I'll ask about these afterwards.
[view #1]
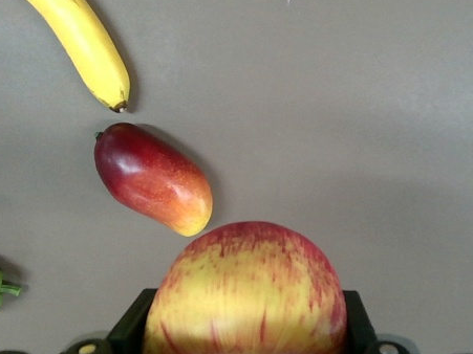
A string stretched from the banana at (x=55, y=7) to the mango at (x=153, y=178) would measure sixteen centimetres.
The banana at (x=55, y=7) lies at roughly thirty-four centimetres from the camera.
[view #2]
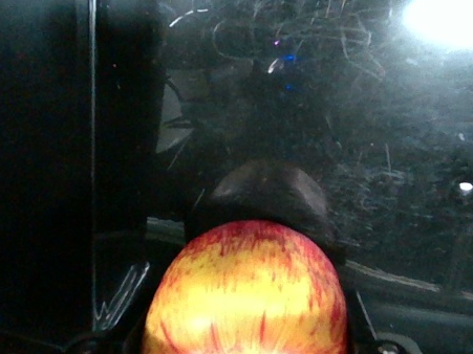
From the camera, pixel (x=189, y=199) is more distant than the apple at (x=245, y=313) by six centimetres.
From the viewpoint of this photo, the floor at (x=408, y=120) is fifteen centimetres away.
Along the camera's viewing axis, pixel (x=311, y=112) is fifteen centimetres out.
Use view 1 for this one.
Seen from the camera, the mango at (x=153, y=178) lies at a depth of thirty-five centimetres.
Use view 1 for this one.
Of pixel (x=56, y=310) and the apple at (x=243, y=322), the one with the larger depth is pixel (x=56, y=310).
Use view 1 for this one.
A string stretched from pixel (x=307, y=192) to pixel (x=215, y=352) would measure thirty centimetres.
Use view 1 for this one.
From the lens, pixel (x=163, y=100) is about thirty-nine centimetres away.
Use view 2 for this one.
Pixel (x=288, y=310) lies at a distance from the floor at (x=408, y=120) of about eight centimetres.
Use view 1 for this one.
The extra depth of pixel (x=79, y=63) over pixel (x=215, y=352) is twenty-four centimetres.
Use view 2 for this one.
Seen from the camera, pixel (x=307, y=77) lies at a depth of fifteen centimetres.
